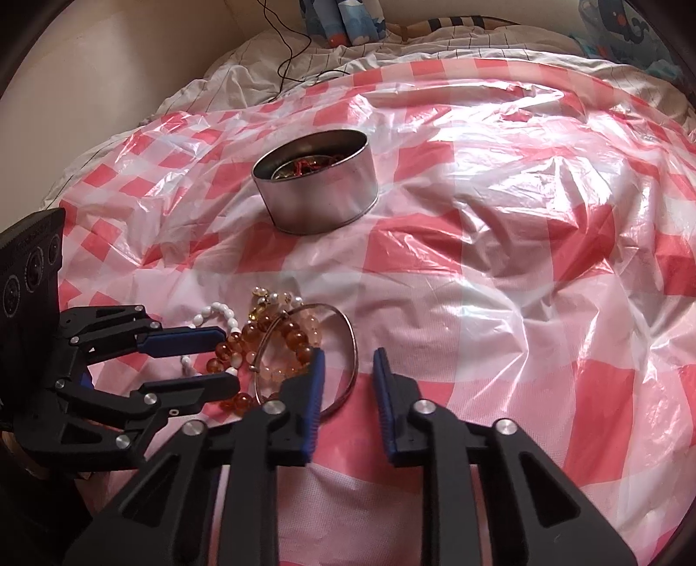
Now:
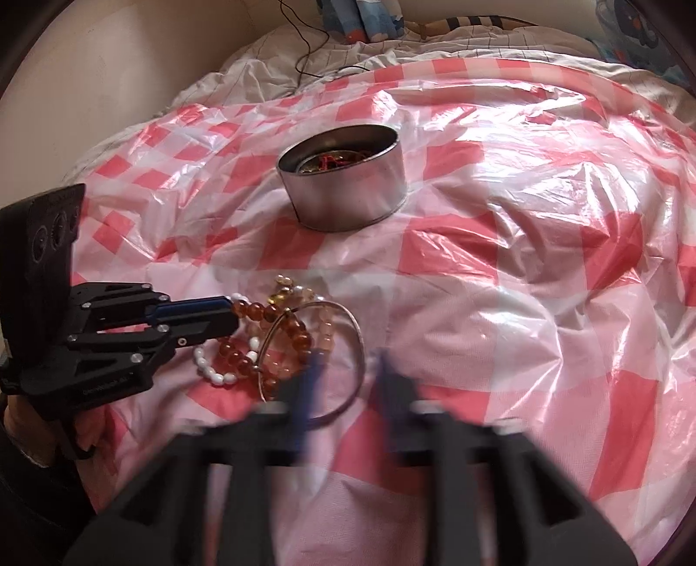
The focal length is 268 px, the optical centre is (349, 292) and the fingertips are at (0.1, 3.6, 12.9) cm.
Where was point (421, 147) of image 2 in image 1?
[394, 149]
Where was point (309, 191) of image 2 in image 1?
[282, 197]
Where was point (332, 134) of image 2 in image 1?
[308, 140]
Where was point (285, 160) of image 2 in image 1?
[260, 167]
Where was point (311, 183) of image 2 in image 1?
[284, 189]
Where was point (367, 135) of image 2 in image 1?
[340, 140]
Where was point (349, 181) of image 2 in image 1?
[320, 186]
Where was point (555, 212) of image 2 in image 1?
[522, 207]
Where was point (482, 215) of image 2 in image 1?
[448, 213]
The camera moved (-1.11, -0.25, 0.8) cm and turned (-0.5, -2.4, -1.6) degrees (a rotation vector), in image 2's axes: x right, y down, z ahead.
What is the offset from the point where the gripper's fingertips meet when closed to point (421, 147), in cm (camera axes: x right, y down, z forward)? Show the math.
Match in image 1: (394, 149)
Lens distortion: too large to triangulate
Depth by eye ≈ 22.6 cm
Right of the camera ≈ 7.0 cm
Down from the camera ≈ -14.0 cm
From the fingertips = (right, down, depth) - fingertips = (7.0, -14.0, 22.6) - (0.1, 3.6, 12.9) = (6.9, -17.6, 9.7) cm
Would the fingertips close on that exact spot? no
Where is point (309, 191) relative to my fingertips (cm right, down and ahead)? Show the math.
Match in image 1: (282, 197)
Lens distortion: too large to triangulate
Depth by eye ≈ 17.2 cm
Right of the camera ≈ -2.7 cm
Down from the camera ≈ -6.8 cm
From the fingertips = (right, down, depth) - fingertips = (-2.7, -6.8, 17.2) - (0.1, 3.6, 12.9) = (-2.8, -10.4, 4.3) cm
Would the fingertips close on that exact spot? no
